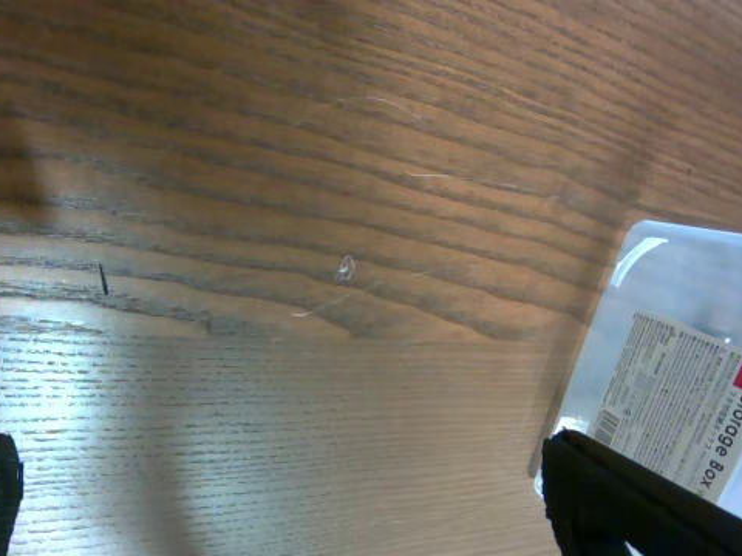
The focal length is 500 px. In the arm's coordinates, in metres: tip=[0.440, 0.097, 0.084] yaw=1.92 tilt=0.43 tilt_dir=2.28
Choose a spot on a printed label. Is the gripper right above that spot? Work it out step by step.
Printed label: pixel (690, 393)
Where the gripper would land: (195, 299)
Gap right in the image ≈ 0.192 m
Gap up in the image ≈ -0.046 m
Image right, in the arm's axes = (cos(yaw), sin(yaw)) = (cos(1.92), sin(1.92)) = (-0.342, 0.940)
Image up, in the arm's axes = (-sin(yaw), cos(yaw)) = (-0.940, -0.342)
Move = gap right × image right + gap up × image up = 0.192 × (-0.342, 0.940) + (-0.046) × (-0.940, -0.342) = (-0.022, 0.196) m
Goal = tip + move = (0.440, 0.097) + (-0.022, 0.196) = (0.418, 0.293) m
Distance to move = √((-0.022)² + 0.196²) = 0.197 m
Lined up (within 0.02 m)? 0.197 ≥ 0.02, so no
